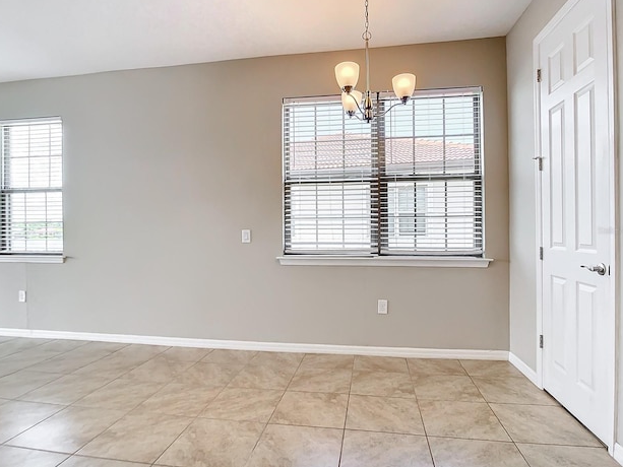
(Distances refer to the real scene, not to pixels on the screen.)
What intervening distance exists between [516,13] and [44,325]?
203 inches

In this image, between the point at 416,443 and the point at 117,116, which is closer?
the point at 416,443

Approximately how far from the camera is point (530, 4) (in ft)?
7.59

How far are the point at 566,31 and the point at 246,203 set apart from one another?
8.39 feet

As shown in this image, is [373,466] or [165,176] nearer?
[373,466]

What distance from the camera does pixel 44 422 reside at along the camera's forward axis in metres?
1.93

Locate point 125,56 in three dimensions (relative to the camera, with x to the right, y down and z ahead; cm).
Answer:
(-170, -162, 299)

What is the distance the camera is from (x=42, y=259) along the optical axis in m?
3.40

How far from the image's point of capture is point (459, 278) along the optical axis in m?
2.80

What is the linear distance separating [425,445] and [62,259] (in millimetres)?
3636

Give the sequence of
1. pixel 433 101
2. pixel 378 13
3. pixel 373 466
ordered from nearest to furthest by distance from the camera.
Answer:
pixel 373 466, pixel 378 13, pixel 433 101

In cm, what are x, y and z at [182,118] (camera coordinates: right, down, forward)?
(-124, -111, 315)

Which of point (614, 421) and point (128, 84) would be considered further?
point (128, 84)

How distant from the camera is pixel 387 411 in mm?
2015

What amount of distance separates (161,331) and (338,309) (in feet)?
5.79

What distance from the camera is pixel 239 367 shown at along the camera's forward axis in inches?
106

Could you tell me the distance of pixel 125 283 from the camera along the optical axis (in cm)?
329

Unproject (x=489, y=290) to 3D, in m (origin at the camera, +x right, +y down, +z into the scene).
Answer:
(1.49, 0.48, 2.78)

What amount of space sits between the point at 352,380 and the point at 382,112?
2214mm

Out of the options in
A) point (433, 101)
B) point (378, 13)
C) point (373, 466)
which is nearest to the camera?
point (373, 466)

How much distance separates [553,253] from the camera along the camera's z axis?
2.10m

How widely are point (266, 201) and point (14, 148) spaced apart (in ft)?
9.56

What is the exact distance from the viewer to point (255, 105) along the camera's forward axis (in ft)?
9.98
